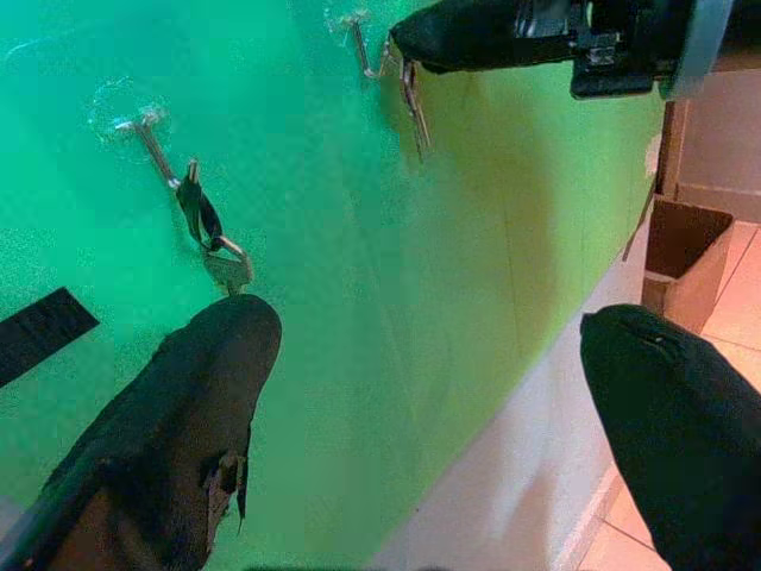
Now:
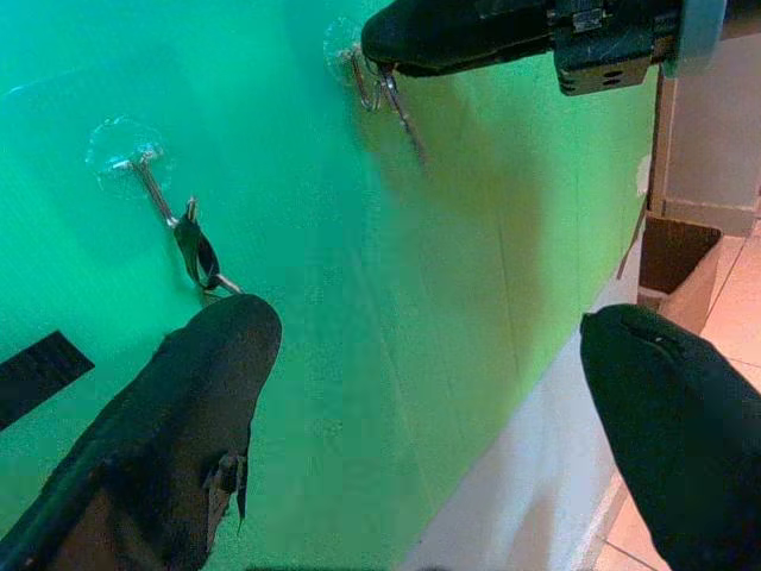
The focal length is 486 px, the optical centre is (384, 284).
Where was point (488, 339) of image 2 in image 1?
[488, 316]
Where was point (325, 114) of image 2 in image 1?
[327, 83]
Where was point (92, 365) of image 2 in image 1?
[97, 322]
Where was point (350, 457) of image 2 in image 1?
[348, 426]
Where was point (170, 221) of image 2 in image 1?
[172, 183]
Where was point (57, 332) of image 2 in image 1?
[63, 289]
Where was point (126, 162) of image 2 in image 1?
[128, 123]
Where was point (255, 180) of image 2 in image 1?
[256, 146]
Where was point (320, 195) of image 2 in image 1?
[322, 165]
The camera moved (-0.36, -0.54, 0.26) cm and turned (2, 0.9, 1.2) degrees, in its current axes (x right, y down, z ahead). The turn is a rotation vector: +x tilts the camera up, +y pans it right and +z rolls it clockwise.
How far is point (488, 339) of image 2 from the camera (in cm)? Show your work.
Match in image 1: (488, 316)
Lens distortion: small
Without the rotation = (488, 316) rotated by (-2, -0.9, -1.2) degrees = (481, 331)
Disparity in y = 331 - 339 = -8 px, too small to triangulate
Depth by eye: about 34.9 cm
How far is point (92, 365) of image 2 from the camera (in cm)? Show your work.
Match in image 1: (97, 322)
Lens distortion: small
Without the rotation = (97, 322) rotated by (-2, -0.9, -1.2) degrees = (87, 346)
Disparity in y = 346 - 365 = -19 px
Pixels from centre = 346 - 284 = 62 px
Depth = (focal length * move down - pixels from centre * move ahead) / disparity = (486 * (-0.54) - 62 * 0.26) / (-19) = (-262.44 - 16.12) / (-19) = -278.56 / (-19) = 14.7 cm
